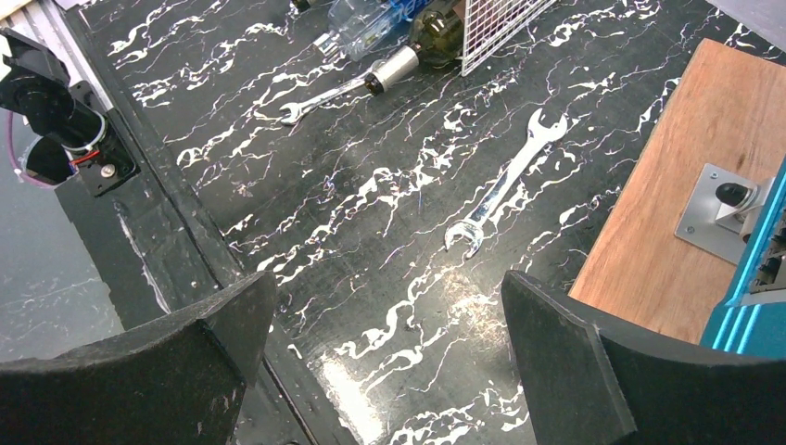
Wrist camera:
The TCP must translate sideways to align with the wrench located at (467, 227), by 92 mm right.
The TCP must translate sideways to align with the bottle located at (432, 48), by 55 mm right.
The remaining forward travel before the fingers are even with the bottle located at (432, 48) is 407 mm.
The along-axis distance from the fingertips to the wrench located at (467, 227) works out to 222 mm.
